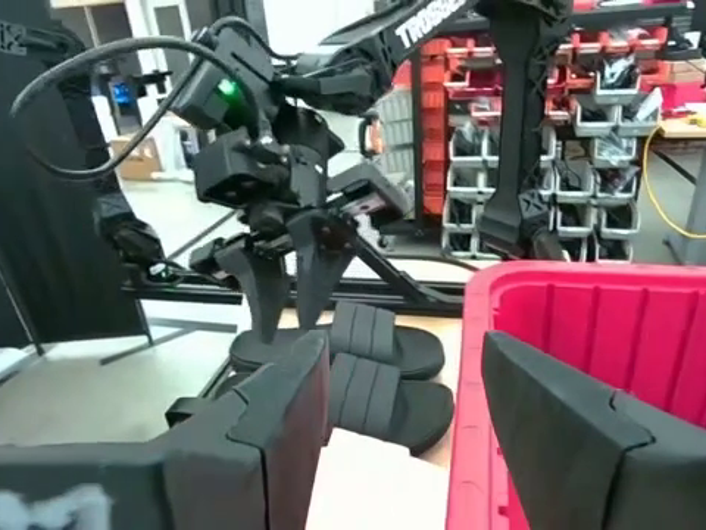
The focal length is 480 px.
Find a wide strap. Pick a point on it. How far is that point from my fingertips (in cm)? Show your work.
Where the fingertips would meet: at (405, 346), depth ≈ 10.9 cm
Wide strap: at (364, 324), depth ≈ 57.2 cm
Ahead = object depth − fingertip depth = 57.2 − 10.9 = 46.3 cm
Right of the fingertips ≈ -0.4 cm
Down from the fingertips ≈ 5.2 cm
Distance = √(ahead² + right² + down²) = √(46.3² + (-0.4)² + 5.2²) = 46.6 cm
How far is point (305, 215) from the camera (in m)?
0.337
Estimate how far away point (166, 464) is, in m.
0.035
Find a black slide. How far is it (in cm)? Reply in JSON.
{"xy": [396, 411], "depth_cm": 47.3}
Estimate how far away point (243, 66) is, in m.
0.363
